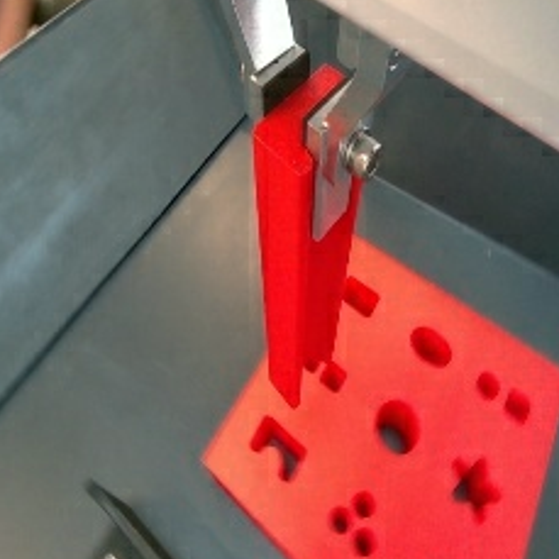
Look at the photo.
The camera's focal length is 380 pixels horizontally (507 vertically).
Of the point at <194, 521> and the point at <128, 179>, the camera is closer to the point at <194, 521>.
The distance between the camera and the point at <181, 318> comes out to 0.435 m.
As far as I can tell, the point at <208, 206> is 0.505 m from the camera.
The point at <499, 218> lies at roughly 0.439 m from the camera.
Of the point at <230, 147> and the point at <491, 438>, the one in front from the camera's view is the point at <491, 438>.
